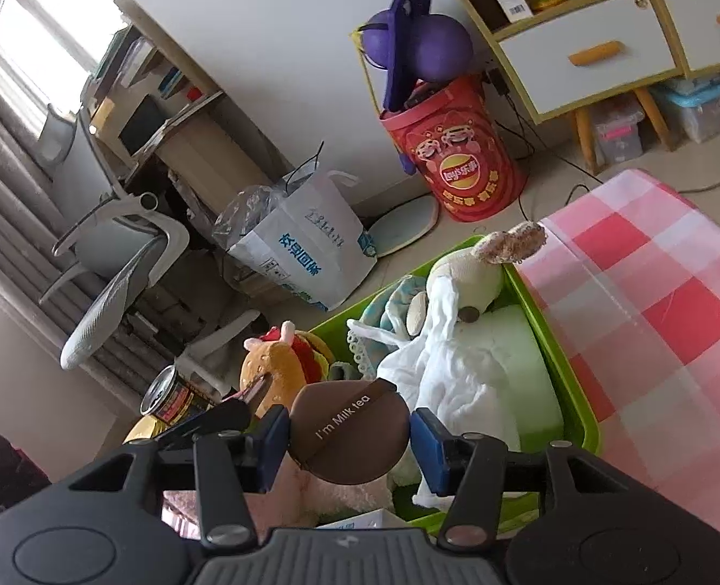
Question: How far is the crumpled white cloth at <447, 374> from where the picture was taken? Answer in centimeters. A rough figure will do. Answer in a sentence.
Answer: The z-distance from the camera to the crumpled white cloth at <447, 374> is 18 cm.

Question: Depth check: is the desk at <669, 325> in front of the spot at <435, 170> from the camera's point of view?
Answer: Yes

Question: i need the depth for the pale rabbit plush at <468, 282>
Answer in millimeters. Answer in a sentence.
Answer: Along the camera's viewing axis, the pale rabbit plush at <468, 282> is 253 mm out.

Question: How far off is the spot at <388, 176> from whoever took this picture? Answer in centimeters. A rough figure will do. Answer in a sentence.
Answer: The range from the camera to the spot at <388, 176> is 128 cm.

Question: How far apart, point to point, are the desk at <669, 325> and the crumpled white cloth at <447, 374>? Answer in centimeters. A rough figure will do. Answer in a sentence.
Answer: The desk at <669, 325> and the crumpled white cloth at <447, 374> sit about 17 cm from each other.

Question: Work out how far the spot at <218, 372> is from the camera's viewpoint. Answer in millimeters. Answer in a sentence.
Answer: The z-distance from the camera to the spot at <218, 372> is 1305 mm.

